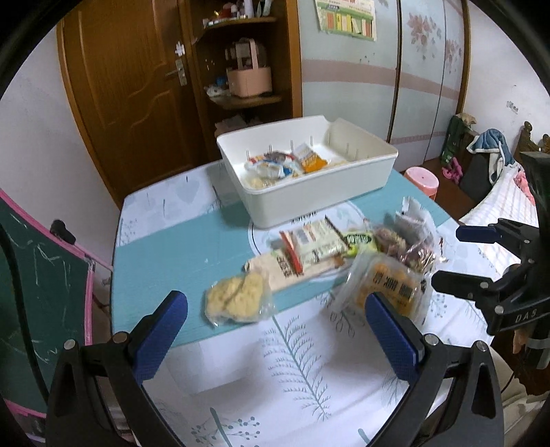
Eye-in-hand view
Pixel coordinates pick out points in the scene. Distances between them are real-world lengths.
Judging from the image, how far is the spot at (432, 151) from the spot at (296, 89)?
Approximately 1.815m
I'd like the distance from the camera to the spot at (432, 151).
Approximately 1.651m
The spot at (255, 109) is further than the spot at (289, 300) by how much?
Approximately 0.946m
